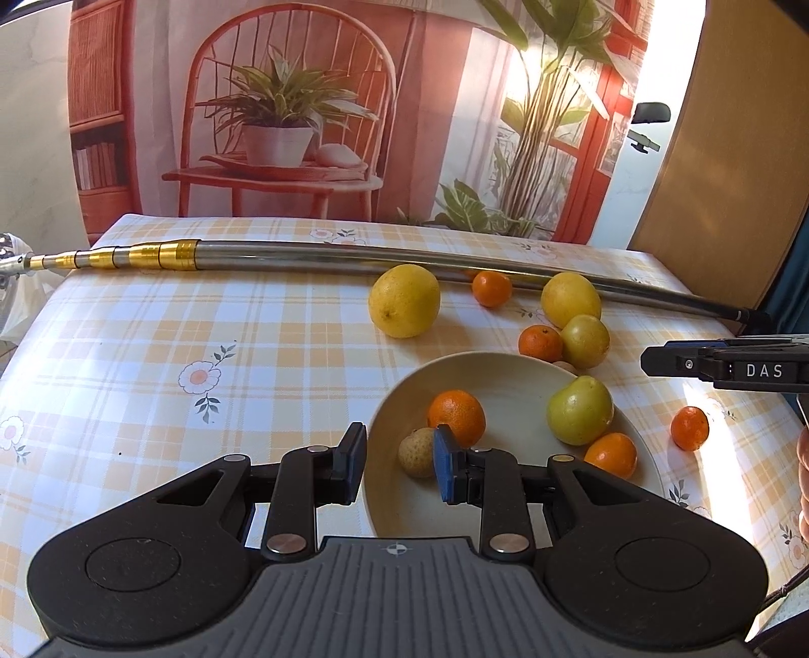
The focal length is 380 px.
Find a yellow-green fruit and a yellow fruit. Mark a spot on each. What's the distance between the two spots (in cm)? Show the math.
Yellow-green fruit: pixel (405, 298), depth ≈ 27.1 cm
Yellow fruit: pixel (585, 336), depth ≈ 28.8 cm
Difference across the image ≈ 15.3 cm
Depth difference = 28.8 − 27.1 = 1.7 cm
Distance = √(difference across the image² + depth difference²) = √(15.3² + 1.7²) = 15.4 cm
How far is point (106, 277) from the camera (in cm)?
30.1
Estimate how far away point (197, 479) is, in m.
0.079
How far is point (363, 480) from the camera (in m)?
0.173
